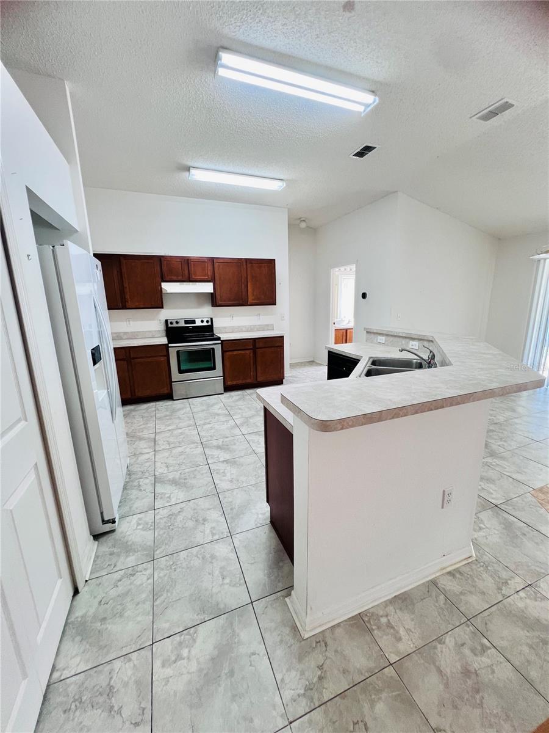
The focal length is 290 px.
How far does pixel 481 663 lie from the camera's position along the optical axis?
1145 millimetres

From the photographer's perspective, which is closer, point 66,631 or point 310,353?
point 66,631

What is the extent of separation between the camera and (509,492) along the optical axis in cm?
216

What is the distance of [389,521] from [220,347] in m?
3.42

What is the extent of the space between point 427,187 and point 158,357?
4.30 meters

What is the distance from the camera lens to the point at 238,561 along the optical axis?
5.28 ft

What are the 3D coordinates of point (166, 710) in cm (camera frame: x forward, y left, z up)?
(102, 39, -122)

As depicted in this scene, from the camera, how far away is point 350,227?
508cm

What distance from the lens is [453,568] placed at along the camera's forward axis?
1539 mm

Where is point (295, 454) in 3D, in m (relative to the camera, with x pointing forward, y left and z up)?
(1.18, -0.09, -0.36)

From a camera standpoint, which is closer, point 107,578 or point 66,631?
point 66,631

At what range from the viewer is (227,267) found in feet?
14.4

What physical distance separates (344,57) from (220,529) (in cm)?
313

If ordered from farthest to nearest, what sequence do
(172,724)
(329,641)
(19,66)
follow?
(19,66) → (329,641) → (172,724)

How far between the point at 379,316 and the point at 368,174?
6.42 ft

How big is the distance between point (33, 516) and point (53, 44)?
263cm

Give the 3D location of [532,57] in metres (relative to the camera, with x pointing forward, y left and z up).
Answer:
(1.87, -1.68, 2.01)

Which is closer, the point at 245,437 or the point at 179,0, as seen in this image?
the point at 179,0

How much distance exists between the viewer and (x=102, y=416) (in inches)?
69.8

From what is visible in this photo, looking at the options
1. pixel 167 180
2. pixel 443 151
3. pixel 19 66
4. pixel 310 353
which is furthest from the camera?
pixel 310 353

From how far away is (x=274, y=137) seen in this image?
2734mm

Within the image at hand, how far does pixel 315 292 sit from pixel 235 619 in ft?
19.4

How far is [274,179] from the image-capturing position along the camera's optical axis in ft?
12.1
